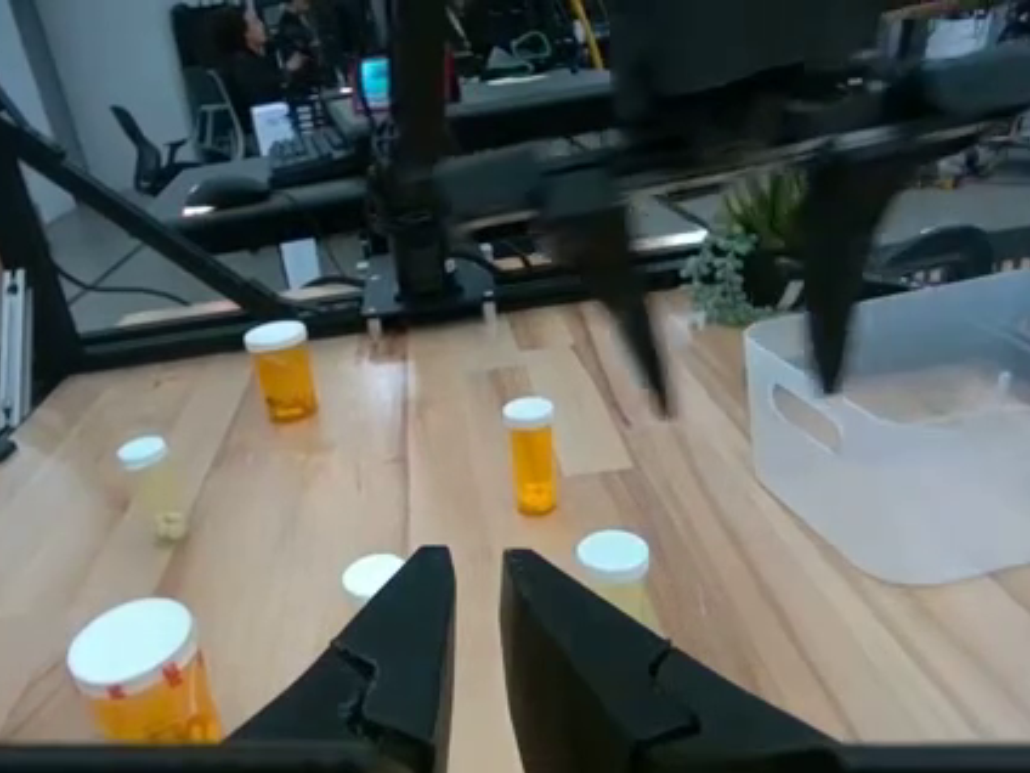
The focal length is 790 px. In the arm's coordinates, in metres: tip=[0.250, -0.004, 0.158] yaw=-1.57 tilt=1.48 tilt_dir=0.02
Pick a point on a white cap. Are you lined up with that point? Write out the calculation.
White cap: pixel (137, 640)
Going straight down, the gripper lands: below the image
Offset right in the image ≈ -0.126 m
Offset up in the image ≈ 0.130 m
Image right, in the arm's axes = (cos(yaw), sin(yaw)) = (cos(-1.57), sin(-1.57)) = (0.001, -1.000)
Image up, in the arm's axes = (-sin(yaw), cos(yaw)) = (1.000, 0.001)
Move = offset right × image right + offset up × image up = -0.126 × (0.001, -1.000) + 0.130 × (1.000, 0.001) = (0.130, 0.126) m
New position = tip + move = (0.250, -0.004) + (0.130, 0.126) = (0.380, 0.122) m
Length of the move = √(0.130² + 0.126²) = 0.181 m
Lined up (within 0.02 m)? 0.181 ≥ 0.02, so no
